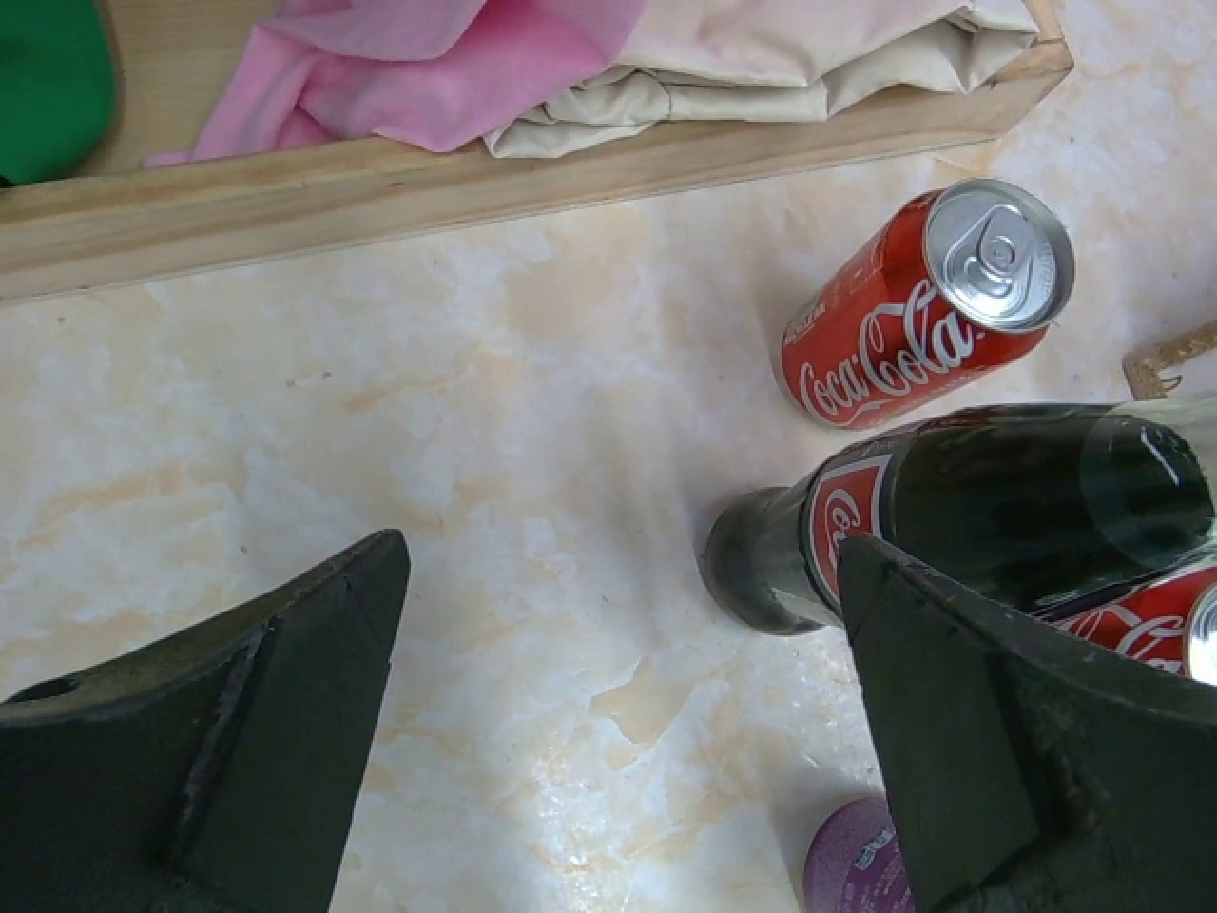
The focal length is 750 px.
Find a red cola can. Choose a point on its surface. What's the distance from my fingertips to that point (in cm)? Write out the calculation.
Where the fingertips would meet: at (623, 553), depth ≈ 14.9 cm
Red cola can: at (953, 293), depth ≈ 23.2 cm
Ahead = object depth − fingertip depth = 23.2 − 14.9 = 8.3 cm
Right of the fingertips ≈ 10.4 cm
Down from the fingertips ≈ -7.1 cm
Total distance = √(ahead² + right² + down²) = √(8.3² + 10.4² + (-7.1)²) = 15.1 cm
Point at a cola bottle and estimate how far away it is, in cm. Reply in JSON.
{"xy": [1054, 508], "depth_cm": 14.1}
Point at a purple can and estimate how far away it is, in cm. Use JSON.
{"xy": [856, 864], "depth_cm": 26.1}
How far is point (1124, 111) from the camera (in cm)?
41.2
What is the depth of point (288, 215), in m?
0.30
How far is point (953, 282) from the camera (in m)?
0.23
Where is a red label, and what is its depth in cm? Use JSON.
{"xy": [847, 493], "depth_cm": 19.5}
